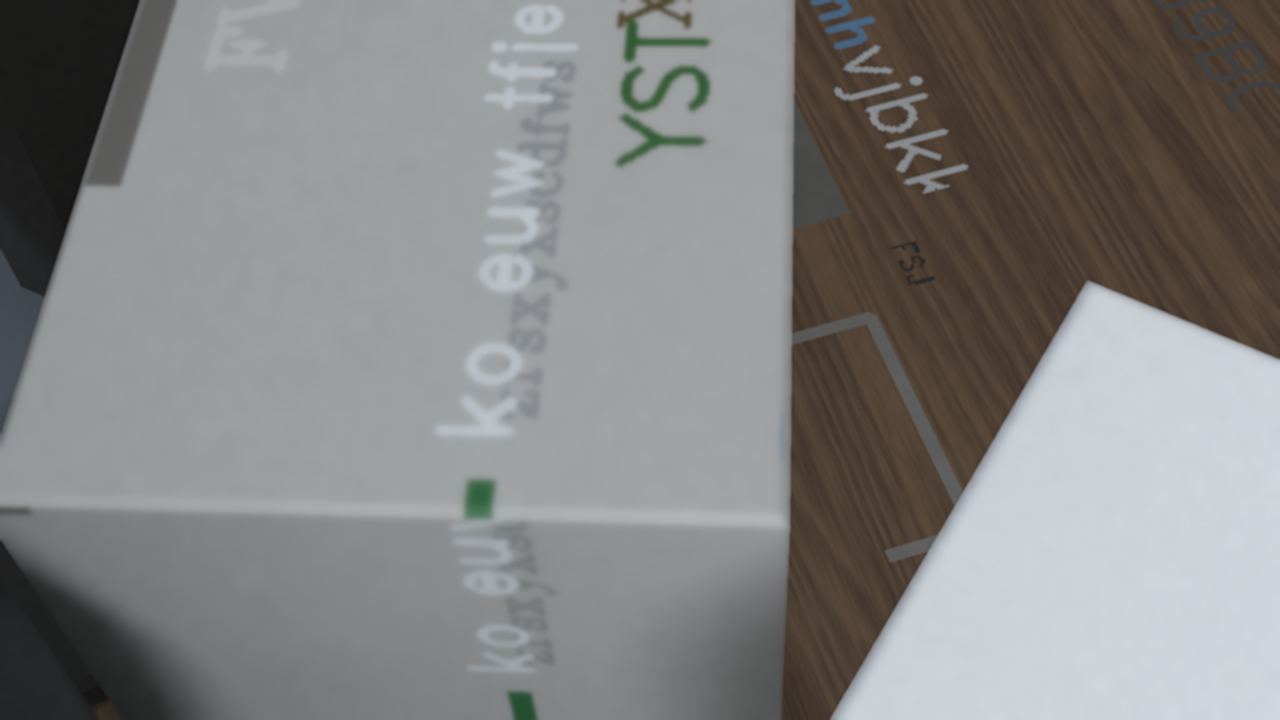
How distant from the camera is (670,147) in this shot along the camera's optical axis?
16.2cm

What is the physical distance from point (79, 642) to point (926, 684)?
0.086m

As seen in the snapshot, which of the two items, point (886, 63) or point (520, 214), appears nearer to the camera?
point (520, 214)

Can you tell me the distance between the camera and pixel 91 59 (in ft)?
1.153

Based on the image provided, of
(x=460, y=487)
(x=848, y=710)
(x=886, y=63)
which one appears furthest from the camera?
(x=886, y=63)

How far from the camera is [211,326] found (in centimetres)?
15.3

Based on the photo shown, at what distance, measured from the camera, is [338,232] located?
0.158 metres

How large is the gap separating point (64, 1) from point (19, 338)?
8.5 centimetres

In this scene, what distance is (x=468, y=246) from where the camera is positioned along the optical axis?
0.513 ft

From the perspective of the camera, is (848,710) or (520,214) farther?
(520,214)

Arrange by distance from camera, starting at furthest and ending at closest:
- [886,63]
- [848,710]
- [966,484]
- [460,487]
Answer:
[886,63] → [966,484] → [460,487] → [848,710]

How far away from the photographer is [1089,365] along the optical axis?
0.130 meters

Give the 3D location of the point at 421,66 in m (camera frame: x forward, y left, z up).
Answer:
(0.170, 0.021, 0.028)

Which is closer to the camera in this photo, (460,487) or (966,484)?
(460,487)

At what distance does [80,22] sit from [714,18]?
211 millimetres

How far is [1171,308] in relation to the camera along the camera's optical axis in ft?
1.282

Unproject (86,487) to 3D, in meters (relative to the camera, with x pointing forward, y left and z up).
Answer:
(0.143, 0.045, -0.010)

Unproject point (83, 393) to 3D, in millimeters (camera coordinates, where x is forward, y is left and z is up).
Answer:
(149, 47, -3)

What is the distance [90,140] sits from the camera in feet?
1.182

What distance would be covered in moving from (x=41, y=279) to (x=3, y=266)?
1.8 cm

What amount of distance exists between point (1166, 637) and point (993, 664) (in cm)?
1.2

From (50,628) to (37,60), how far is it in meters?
0.110

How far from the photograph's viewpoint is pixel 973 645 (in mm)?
117
